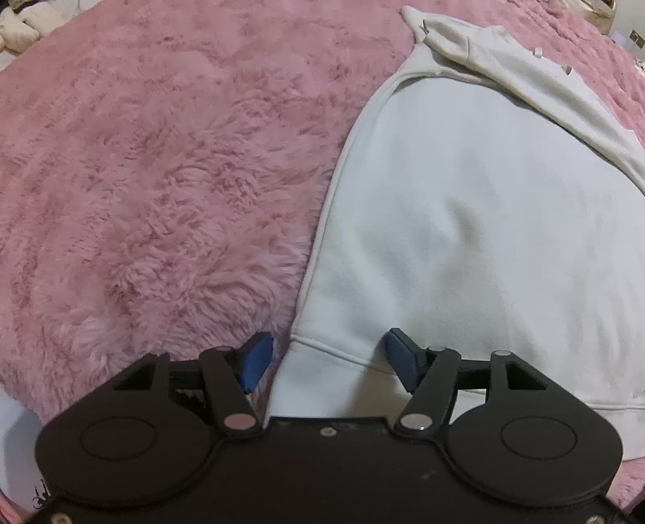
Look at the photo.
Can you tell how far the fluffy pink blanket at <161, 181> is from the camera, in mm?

152 millimeters or so.

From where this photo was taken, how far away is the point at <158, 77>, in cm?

The point at <158, 77> sits about 20.2 centimeters away.

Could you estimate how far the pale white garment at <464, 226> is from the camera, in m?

Roughly 0.163 meters.

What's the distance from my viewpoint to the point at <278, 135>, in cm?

About 17.6 centimeters from the camera.

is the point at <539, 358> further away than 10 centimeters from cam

Yes.

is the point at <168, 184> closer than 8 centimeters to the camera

No.

